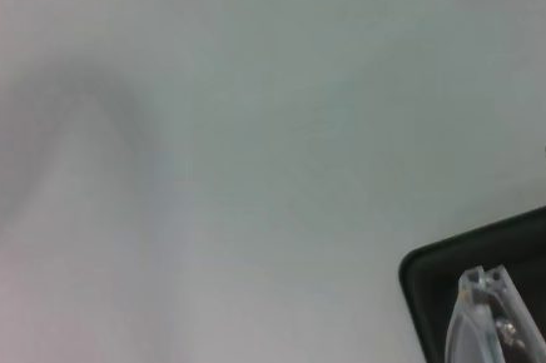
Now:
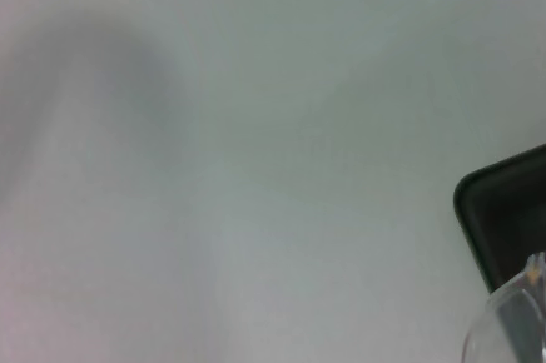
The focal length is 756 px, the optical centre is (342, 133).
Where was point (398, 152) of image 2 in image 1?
[352, 222]
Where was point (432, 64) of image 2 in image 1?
[389, 142]
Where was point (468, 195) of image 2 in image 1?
[413, 270]
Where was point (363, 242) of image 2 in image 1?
[314, 306]
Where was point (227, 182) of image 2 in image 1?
[191, 241]
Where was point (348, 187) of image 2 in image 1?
[304, 253]
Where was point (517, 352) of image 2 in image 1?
out of view
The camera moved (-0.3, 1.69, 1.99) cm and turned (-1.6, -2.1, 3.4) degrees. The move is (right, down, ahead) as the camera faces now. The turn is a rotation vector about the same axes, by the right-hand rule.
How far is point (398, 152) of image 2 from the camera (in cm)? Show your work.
Match in image 1: (352, 222)
Lens distortion: small
Without the rotation = (352, 222) rotated by (1.6, 2.1, -3.4) degrees = (384, 199)
Disparity in y = 199 - 152 = 47 px
Pixels from centre = 199 - 133 = 66 px
Depth = (focal length * move down - pixels from centre * move ahead) / disparity = (756 * 1.69 - 66 * 1.99) / 47 = (1277.64 - 131.34) / 47 = 1146.3 / 47 = 24.4 cm
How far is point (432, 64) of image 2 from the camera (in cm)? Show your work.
Match in image 1: (389, 142)
Lens distortion: small
Without the rotation = (389, 142) rotated by (1.6, 2.1, -3.4) degrees = (417, 117)
Disparity in y = 117 - 64 = 53 px
Pixels from centre = 117 - 133 = -16 px
Depth = (focal length * move down - pixels from centre * move ahead) / disparity = (756 * 1.69 - (-16) * 1.99) / 53 = (1277.64 - (-31.84)) / 53 = 1309.48 / 53 = 24.7 cm
